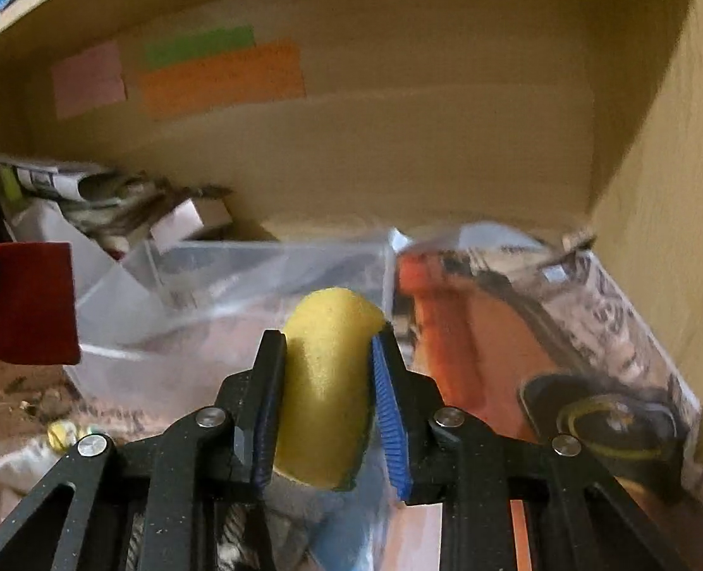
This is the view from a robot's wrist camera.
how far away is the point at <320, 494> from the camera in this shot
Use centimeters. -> The point at <320, 494> sits about 21.9 centimeters away.
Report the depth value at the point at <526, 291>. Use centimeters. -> The camera is 39.0 centimeters from the point at <526, 291>.
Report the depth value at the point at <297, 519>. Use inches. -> Its depth is about 7.7 inches.
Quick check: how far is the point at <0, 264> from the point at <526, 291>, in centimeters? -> I'd say 44.9 centimeters.
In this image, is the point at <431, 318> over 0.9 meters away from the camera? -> Nope
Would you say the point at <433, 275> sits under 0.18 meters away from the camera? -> Nope
